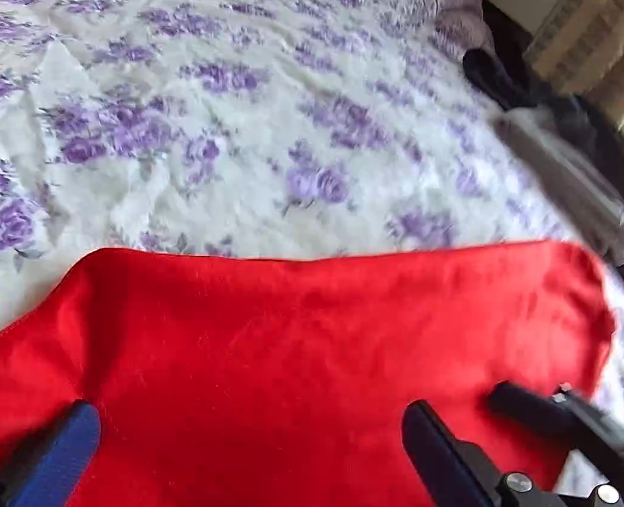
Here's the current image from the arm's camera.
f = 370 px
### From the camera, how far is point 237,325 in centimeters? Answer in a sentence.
Looking through the camera, point 237,325 is about 12.0 centimetres away.

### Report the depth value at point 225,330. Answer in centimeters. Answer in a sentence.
Point 225,330 appears at a camera distance of 11.8 centimetres.

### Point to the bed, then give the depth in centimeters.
192,117, 18.6 centimetres

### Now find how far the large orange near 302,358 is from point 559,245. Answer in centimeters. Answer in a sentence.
I can't answer that: there isn't a large orange in the photo.

